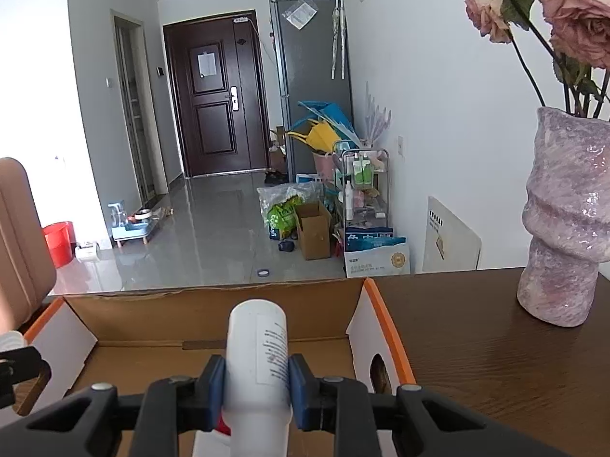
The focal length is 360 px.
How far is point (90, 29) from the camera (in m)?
2.180
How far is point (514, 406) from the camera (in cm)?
24.3
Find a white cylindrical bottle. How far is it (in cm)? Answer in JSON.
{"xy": [256, 397], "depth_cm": 11.5}
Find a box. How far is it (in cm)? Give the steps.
Pixel: (312, 219)
Opposite edges: (297, 233), (329, 228)
Apparent size = sqrt((329 - 297)^2 + (233 - 228)^2) = 32 px
Physical size ≈ 19.3 cm
Distance = focal length * physical size / apparent size = 360 * 19.3 / 32 = 217.1 cm
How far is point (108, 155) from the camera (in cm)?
272.7
